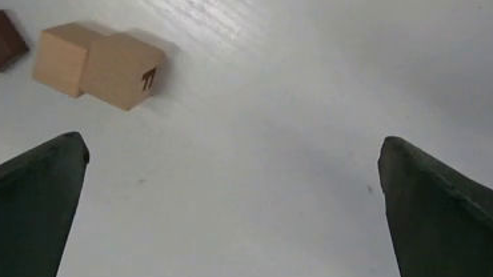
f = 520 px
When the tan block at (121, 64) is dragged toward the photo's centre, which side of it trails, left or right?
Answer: Left.
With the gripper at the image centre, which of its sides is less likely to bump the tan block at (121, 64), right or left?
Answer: Right.
